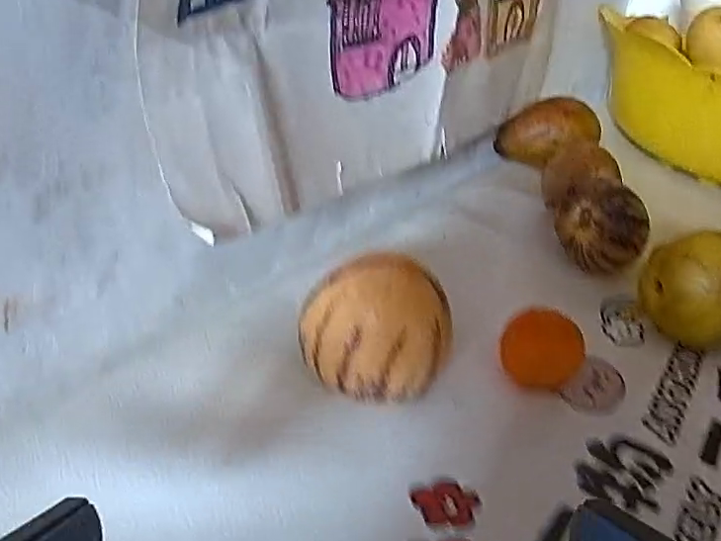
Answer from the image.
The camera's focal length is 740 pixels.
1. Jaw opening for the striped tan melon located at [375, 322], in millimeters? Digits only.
51
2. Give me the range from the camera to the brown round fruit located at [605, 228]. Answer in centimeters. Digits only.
34.2
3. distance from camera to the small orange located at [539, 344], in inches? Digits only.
10.5
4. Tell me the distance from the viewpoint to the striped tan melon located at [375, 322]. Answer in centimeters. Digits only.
23.5
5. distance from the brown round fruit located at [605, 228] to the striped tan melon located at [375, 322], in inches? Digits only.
6.6
